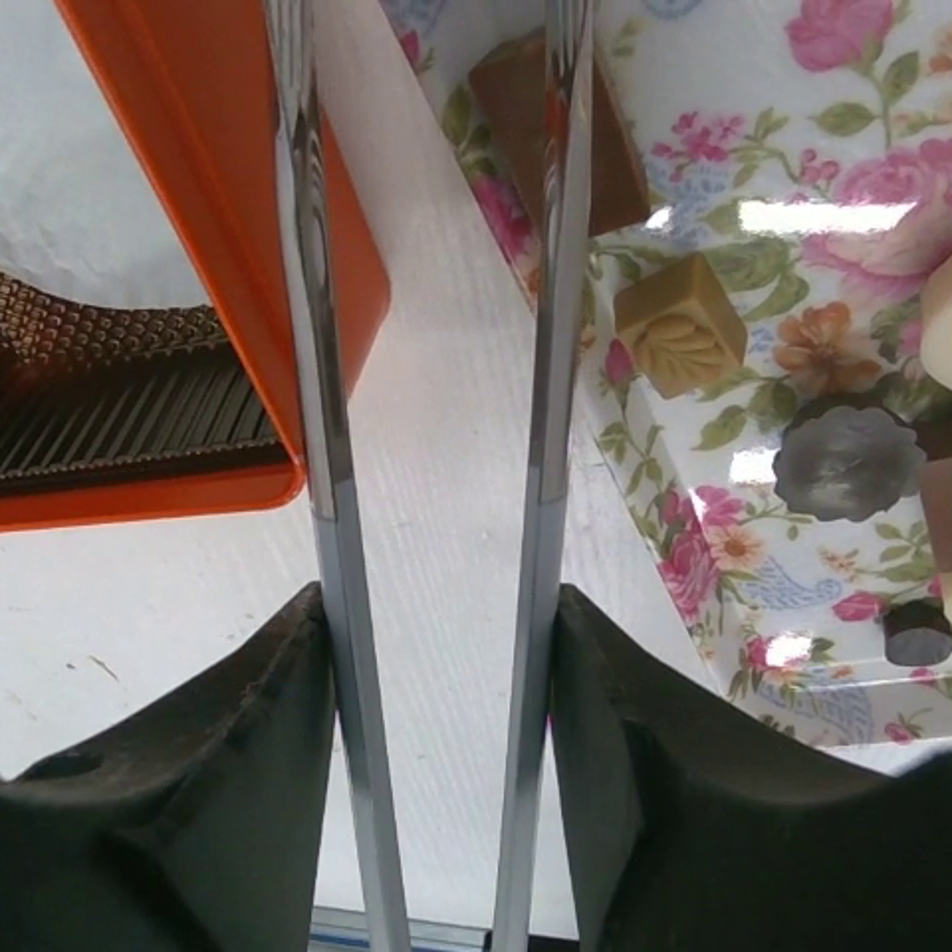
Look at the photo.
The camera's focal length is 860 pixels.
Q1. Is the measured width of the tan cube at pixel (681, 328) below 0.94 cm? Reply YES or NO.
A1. NO

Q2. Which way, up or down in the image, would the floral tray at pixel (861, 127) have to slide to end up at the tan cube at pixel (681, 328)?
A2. down

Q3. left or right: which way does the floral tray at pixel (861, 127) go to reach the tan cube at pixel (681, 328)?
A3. left

